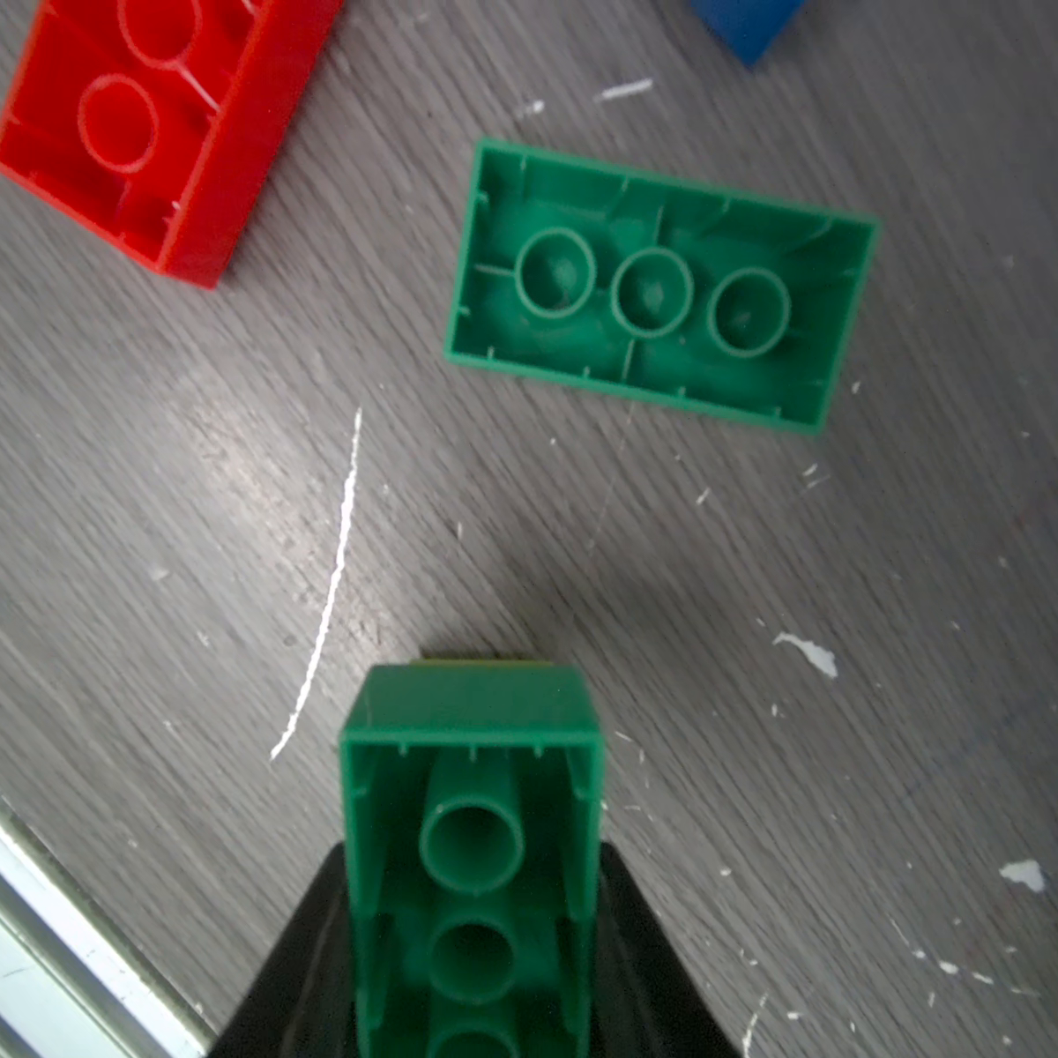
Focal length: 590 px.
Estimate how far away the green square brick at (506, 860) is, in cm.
7.5
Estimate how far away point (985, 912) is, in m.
0.140
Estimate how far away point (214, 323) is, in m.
0.120
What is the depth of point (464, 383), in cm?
12.0
